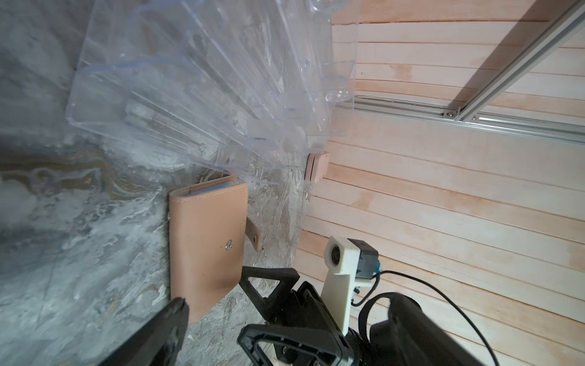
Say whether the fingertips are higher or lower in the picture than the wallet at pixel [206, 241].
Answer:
lower
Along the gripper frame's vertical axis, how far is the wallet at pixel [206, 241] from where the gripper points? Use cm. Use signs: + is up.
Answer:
-2.2
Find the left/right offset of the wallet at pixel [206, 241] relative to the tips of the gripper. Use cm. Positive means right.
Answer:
-6.5
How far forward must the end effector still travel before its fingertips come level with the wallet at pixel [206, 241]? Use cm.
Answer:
6.6
